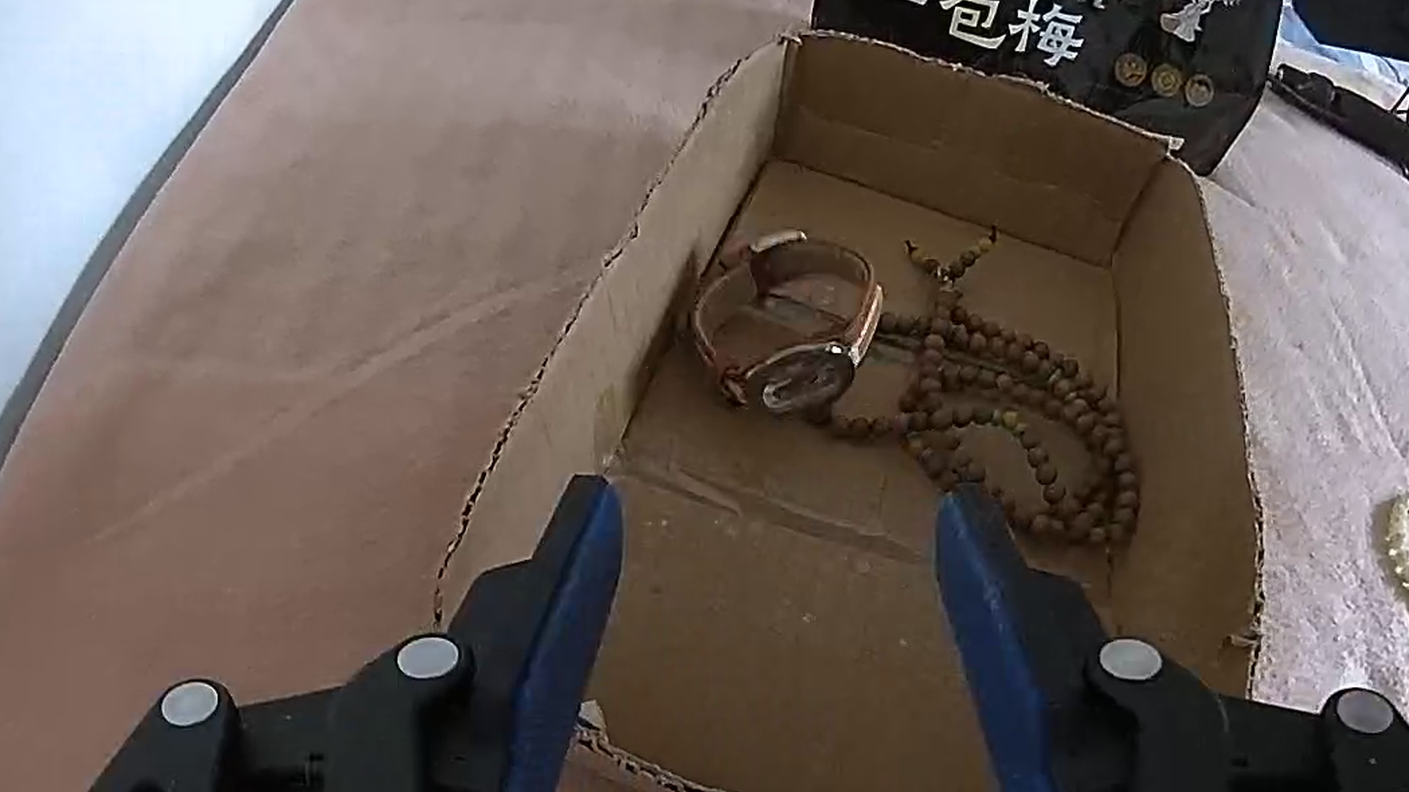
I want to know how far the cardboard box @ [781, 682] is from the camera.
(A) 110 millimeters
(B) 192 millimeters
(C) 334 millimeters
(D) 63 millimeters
B
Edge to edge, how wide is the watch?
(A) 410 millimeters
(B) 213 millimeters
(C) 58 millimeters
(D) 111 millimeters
C
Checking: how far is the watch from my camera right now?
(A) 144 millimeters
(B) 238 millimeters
B
